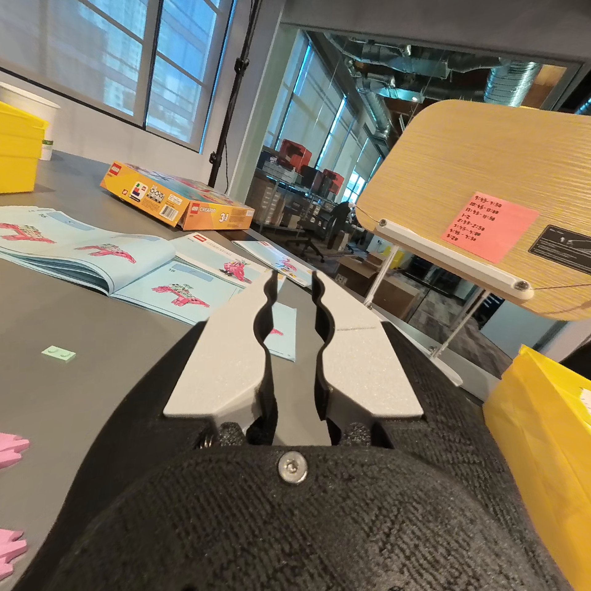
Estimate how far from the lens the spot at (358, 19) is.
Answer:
8.1 feet.
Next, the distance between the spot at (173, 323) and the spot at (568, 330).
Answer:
14.1 feet.
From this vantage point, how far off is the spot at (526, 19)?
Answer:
6.1 feet.
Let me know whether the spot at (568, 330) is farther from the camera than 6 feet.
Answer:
Yes.
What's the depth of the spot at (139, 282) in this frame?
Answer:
0.9 feet.
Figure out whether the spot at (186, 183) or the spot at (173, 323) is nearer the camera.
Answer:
The spot at (173, 323).
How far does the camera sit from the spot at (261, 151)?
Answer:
12.1 feet.
